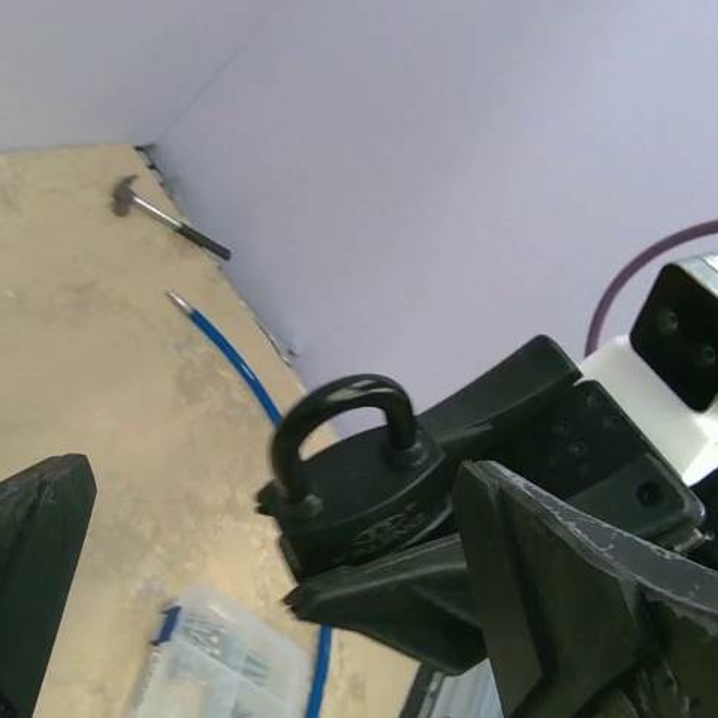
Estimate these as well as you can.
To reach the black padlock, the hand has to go right.
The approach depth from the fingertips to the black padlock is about 1.2 cm.
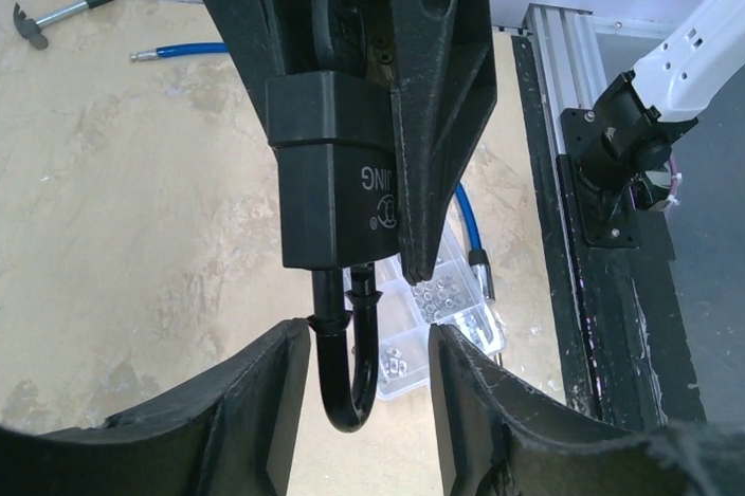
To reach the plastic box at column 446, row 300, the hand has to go right.
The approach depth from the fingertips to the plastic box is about 18.9 cm.
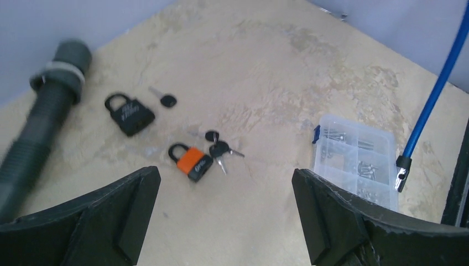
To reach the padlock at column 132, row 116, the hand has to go left.
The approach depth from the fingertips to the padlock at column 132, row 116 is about 20.1 cm.
